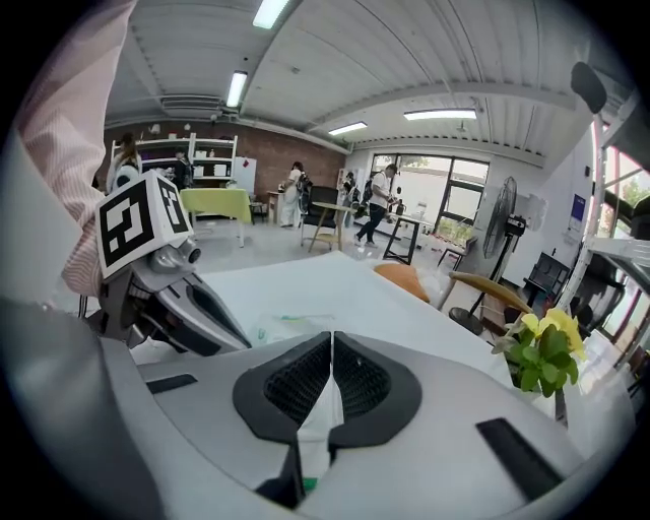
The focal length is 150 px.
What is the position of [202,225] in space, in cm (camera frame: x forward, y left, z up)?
(267.6, 278.4, 70.3)

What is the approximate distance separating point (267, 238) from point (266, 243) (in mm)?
288

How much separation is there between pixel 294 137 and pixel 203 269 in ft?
15.165

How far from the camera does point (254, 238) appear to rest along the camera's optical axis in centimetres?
249.2

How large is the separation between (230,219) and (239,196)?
7.373ft

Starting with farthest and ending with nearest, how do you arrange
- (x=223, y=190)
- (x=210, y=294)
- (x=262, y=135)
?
1. (x=262, y=135)
2. (x=223, y=190)
3. (x=210, y=294)

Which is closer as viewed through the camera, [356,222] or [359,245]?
[359,245]

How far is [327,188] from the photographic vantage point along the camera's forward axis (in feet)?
8.110

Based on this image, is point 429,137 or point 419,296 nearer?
point 419,296

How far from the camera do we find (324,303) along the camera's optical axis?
0.912ft

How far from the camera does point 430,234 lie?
3.618m

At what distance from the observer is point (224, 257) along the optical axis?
5.678ft

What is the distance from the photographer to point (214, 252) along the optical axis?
179.4 cm

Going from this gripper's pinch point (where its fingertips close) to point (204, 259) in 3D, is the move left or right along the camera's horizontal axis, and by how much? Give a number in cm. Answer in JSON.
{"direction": "left", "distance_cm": 158.6}

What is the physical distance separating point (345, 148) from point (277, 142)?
239.2 cm

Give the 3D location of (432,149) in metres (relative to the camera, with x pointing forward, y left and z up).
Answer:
(3.035, -2.573, 2.812)

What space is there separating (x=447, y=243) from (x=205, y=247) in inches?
175.05

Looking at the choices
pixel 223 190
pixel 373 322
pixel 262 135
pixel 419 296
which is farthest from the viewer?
pixel 262 135

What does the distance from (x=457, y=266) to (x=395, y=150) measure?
370.6cm

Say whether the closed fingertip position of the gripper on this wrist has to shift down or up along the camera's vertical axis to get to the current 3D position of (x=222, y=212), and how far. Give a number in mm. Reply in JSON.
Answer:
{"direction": "up", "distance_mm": 660}

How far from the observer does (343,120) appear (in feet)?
10.218

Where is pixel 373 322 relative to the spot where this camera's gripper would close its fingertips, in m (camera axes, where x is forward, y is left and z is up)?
(0.142, -0.078, -0.057)

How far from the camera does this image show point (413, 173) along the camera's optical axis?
3.781 meters

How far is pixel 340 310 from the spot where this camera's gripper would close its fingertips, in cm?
16.7

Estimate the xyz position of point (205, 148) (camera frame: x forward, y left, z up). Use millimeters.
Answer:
(2600, 3077, 2675)

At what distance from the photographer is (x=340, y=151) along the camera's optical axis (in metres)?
4.819
